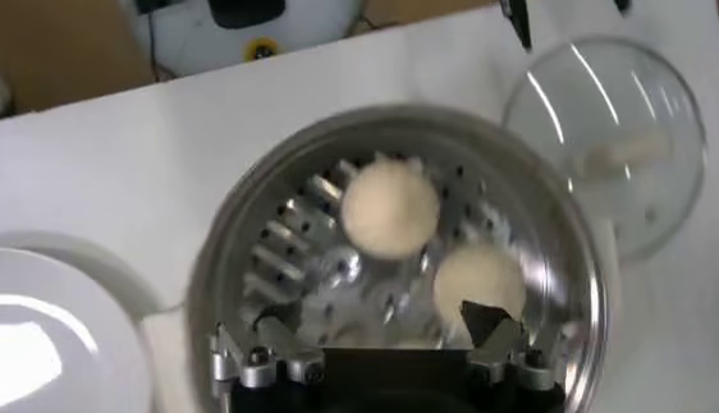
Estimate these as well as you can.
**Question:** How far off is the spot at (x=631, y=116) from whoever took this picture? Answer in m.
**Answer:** It's about 0.534 m away.

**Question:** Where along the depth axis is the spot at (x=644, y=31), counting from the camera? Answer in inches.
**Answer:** Close to 21.0 in.

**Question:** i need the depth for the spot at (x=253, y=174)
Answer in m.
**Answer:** 0.270 m from the camera.

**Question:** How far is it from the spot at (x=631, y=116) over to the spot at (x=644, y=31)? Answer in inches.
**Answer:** I'd say 4.4 in.

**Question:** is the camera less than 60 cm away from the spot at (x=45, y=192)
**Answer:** Yes

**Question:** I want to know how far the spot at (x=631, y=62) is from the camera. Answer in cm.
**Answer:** The depth is 53.2 cm.

